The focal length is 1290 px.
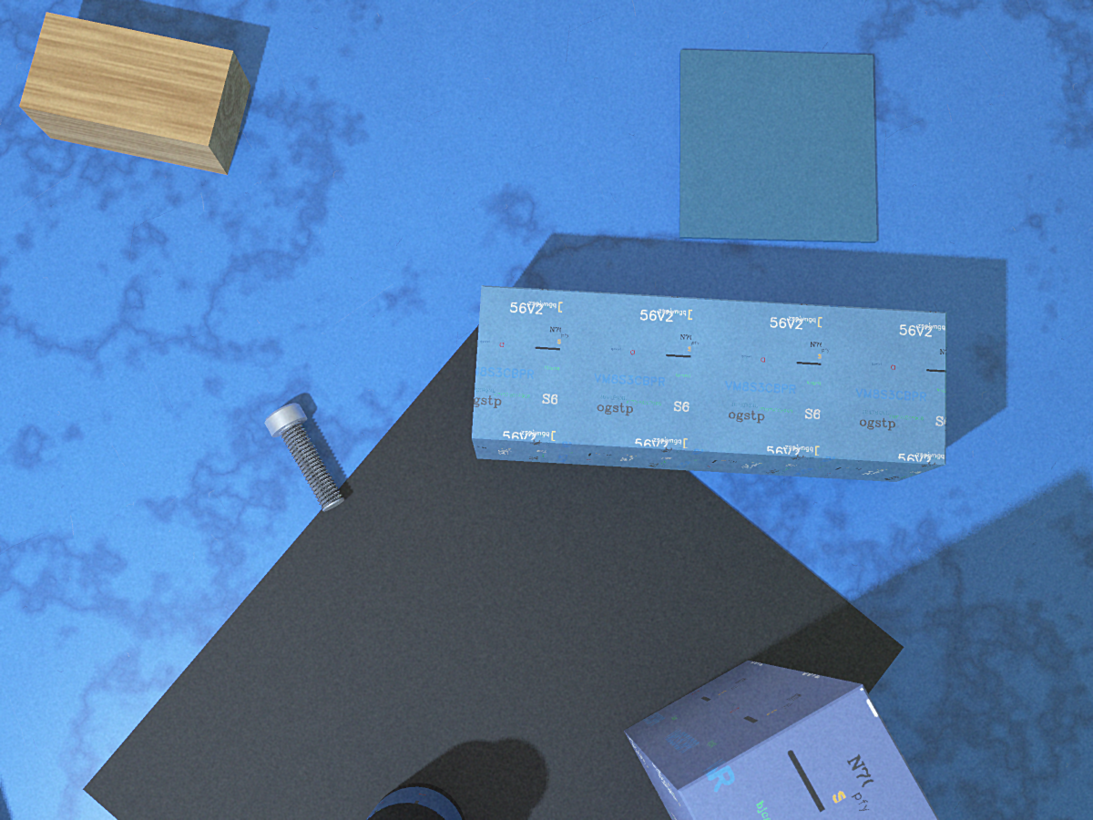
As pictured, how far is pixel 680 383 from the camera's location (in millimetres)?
556

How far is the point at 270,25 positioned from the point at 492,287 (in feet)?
0.685

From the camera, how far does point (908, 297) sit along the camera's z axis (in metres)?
0.643

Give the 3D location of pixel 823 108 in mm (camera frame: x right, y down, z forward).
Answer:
(140, -152, 654)

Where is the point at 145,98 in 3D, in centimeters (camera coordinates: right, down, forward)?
(-18.8, -14.6, 60.8)

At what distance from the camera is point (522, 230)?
2.114ft

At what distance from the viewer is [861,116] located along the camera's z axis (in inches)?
25.75

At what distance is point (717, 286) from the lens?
2.107 feet

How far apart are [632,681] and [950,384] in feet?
0.699

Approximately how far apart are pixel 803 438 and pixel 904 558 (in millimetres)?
111

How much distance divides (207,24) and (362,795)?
1.276 ft

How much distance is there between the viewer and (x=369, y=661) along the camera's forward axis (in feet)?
1.997

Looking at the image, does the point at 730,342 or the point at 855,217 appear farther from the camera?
the point at 855,217

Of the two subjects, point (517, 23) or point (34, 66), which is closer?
point (34, 66)

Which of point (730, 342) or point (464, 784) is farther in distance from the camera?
point (464, 784)

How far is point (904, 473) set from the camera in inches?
23.22

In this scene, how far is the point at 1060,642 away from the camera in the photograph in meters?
0.619
